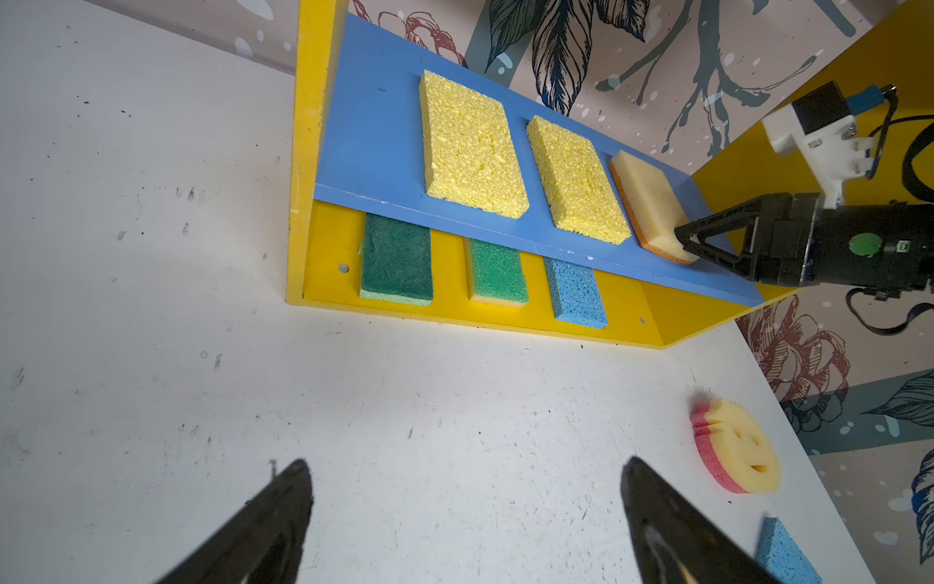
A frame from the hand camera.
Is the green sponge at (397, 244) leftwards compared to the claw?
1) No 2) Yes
2
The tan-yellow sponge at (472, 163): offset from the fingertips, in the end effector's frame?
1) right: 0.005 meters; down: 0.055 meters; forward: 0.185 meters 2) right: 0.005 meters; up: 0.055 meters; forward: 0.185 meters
2
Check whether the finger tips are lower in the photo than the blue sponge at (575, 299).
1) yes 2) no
1
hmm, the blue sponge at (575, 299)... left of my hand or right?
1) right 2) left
1
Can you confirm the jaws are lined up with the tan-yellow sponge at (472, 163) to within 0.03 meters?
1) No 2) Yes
1
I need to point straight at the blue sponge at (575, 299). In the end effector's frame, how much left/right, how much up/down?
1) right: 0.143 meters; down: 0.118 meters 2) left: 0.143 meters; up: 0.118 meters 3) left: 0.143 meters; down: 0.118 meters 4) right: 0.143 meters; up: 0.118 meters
1
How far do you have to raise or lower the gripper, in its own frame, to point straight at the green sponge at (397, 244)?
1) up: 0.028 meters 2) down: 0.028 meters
2
